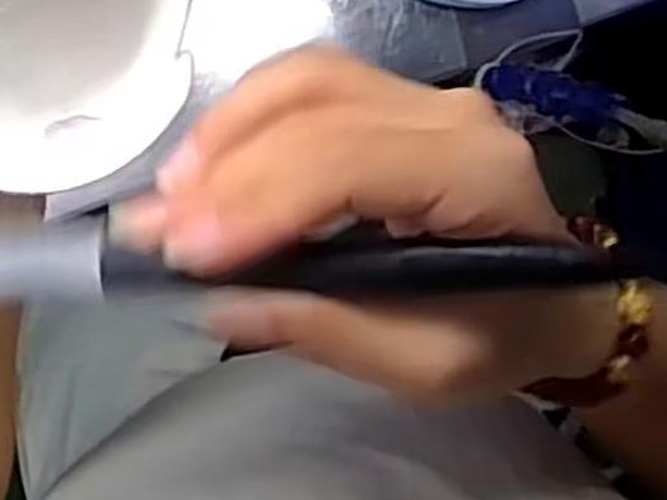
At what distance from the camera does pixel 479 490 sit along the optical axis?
29.2 centimetres

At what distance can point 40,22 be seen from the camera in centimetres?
23.1

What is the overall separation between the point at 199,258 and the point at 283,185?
23mm

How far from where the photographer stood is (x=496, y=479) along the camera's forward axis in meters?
0.30

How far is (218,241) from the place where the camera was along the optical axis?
7.90 inches

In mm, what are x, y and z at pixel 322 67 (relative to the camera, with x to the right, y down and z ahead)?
(-3, -41, 220)

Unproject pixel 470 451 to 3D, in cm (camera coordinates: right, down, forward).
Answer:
(4.2, 6.2, 31.1)

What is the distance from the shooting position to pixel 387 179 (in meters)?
0.20

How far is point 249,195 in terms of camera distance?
20.0cm

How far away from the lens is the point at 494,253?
8.13 inches

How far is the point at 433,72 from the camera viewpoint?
26.11 inches

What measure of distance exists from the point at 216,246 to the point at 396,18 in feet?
1.60

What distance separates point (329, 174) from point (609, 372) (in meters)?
0.11

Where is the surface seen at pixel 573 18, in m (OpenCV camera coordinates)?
(0.161, -0.157, 0.675)

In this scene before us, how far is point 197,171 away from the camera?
21.4 cm
